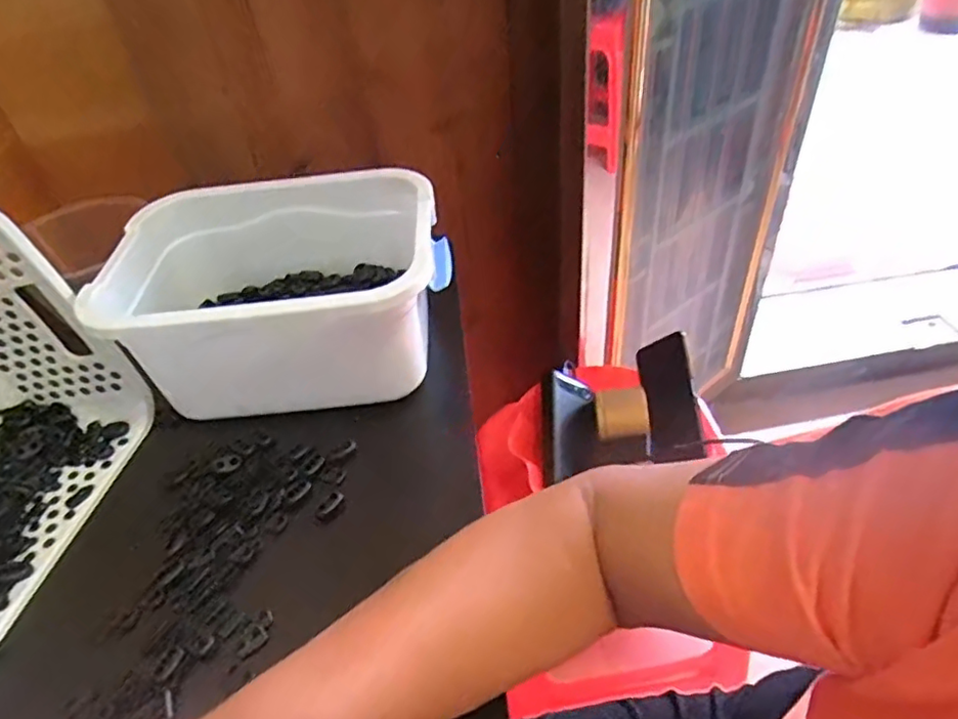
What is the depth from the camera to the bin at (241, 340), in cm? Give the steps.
Edges: (75, 314), (451, 273)
Real size across the view ≈ 30.5 cm
Apparent size = √((451 − 75)² + (314 − 273)²) = 378 px
Focal length ≈ 630 px
Distance from the camera = focal length × real size / apparent size = 630 × 30.5 / 378 = 50.8 cm
